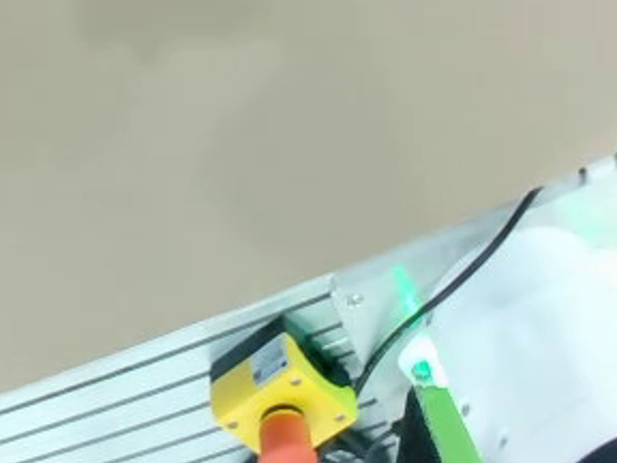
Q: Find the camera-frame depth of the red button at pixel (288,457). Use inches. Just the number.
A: 19.3
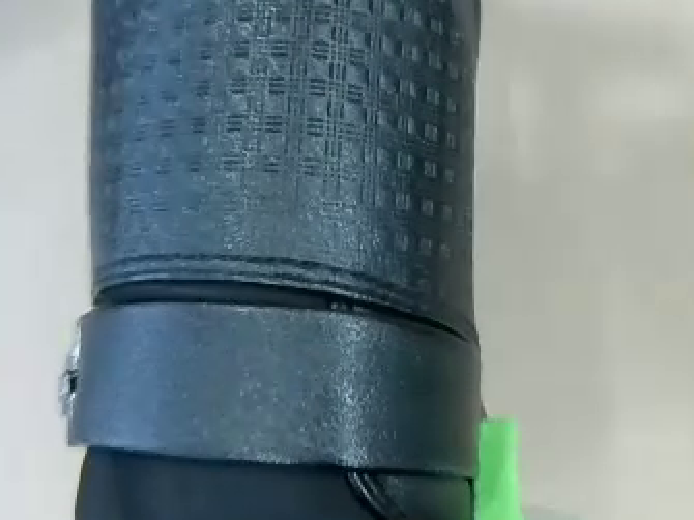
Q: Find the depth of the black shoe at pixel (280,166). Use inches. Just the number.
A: 3.8
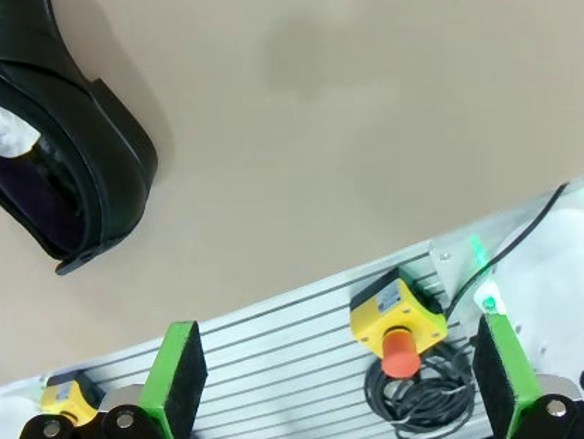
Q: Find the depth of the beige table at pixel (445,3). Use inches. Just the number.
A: 10.2
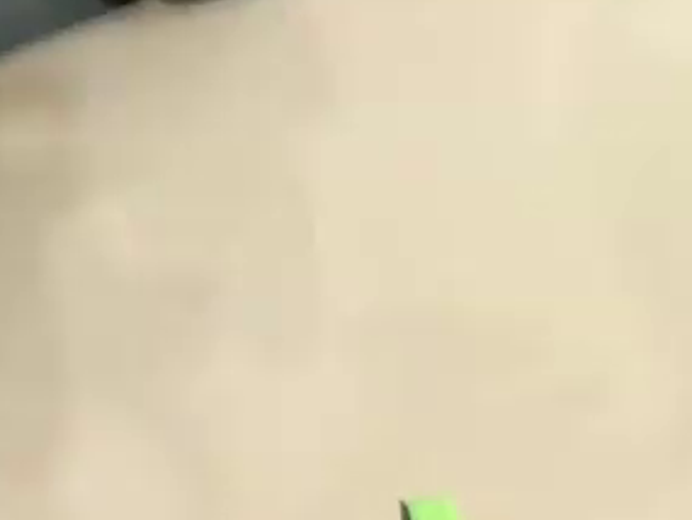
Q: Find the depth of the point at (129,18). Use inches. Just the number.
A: 13.7
